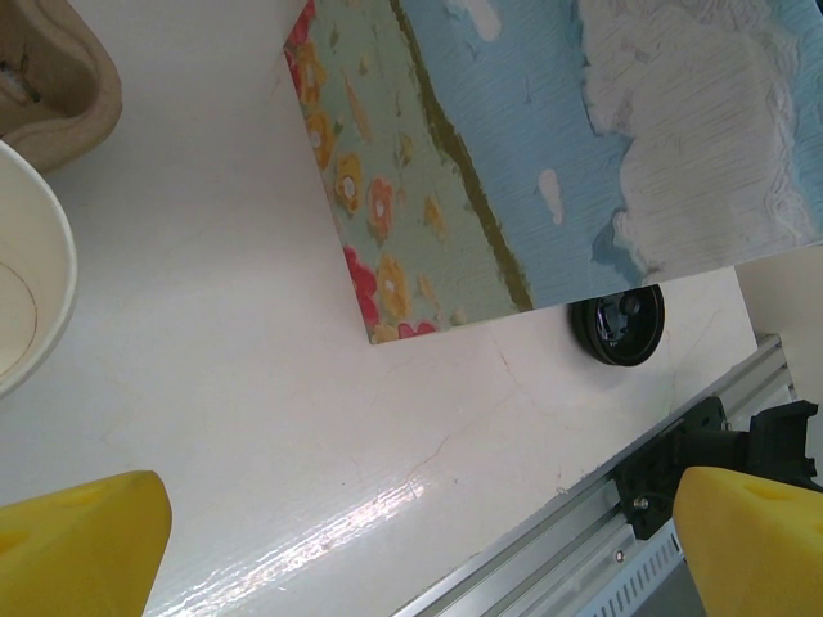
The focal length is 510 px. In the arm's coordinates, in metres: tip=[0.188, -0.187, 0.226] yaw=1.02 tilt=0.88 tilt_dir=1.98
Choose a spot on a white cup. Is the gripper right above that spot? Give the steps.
White cup: pixel (39, 256)
Where the gripper would land: (191, 453)
Offset right in the image ≈ -0.072 m
Offset up in the image ≈ 0.072 m
Image right, in the arm's axes = (cos(yaw), sin(yaw)) = (cos(1.02), sin(1.02)) = (0.523, 0.852)
Image up, in the arm's axes = (-sin(yaw), cos(yaw)) = (-0.852, 0.523)
Move = offset right × image right + offset up × image up = -0.072 × (0.523, 0.852) + 0.072 × (-0.852, 0.523) = (-0.099, -0.024) m
Target = tip + move = (0.188, -0.187) + (-0.099, -0.024) = (0.089, -0.211) m
Distance to move = √((-0.099)² + (-0.024)²) = 0.102 m
Lined up (within 0.02 m)? 0.102 ≥ 0.02, so no
